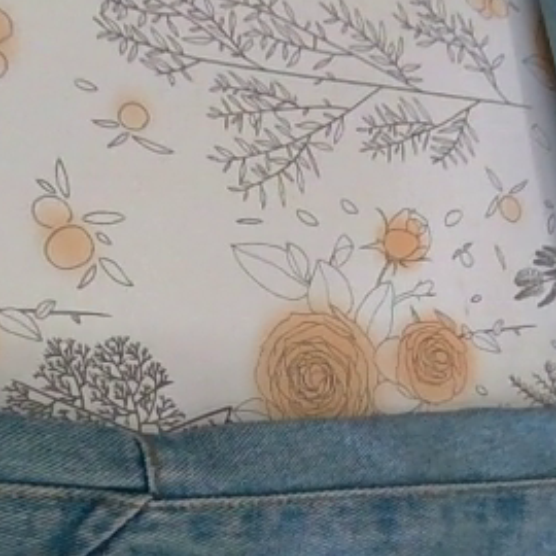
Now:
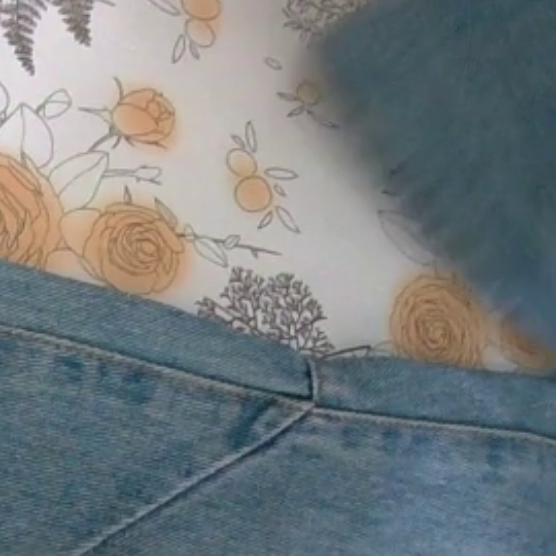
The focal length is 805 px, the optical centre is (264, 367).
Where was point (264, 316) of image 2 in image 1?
[93, 391]
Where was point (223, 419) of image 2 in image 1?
[40, 528]
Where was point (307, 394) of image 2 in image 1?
[142, 486]
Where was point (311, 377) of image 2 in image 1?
[145, 465]
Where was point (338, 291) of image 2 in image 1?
[186, 348]
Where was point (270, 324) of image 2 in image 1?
[102, 400]
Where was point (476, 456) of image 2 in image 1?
[364, 524]
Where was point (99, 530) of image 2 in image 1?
out of view
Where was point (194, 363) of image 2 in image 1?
out of view
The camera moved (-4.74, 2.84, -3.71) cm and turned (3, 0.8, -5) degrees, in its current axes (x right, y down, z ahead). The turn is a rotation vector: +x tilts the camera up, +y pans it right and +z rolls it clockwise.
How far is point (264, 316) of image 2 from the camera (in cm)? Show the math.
Same point in image 1: (93, 391)
Lens distortion: small
With the camera's turn undone = (93, 391) rotated by (-3, -0.8, 5) degrees = (77, 418)
Shift in x = 77 - 264 = -187 px
Pixels from centre = 77 - 264 = -187 px
Depth = (focal length * move right - pixels from centre * move ahead) / shift = (805 * (-4.74) - (-187) * (-3.71)) / (-187) = (-3815.7 - 693.77) / (-187) = -4509.47 / (-187) = 24.1 cm
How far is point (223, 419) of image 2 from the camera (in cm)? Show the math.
Same point in image 1: (40, 528)
Lens distortion: small
With the camera's turn undone = (40, 528) rotated by (-3, -0.8, 5) degrees = (10, 552)
Shift in x = 10 - 223 = -213 px
Pixels from centre = 10 - 264 = -254 px
Depth = (focal length * move right - pixels from centre * move ahead) / shift = (805 * (-4.74) - (-254) * (-3.71)) / (-213) = (-3815.7 - 942.34) / (-213) = -4758.04 / (-213) = 22.3 cm
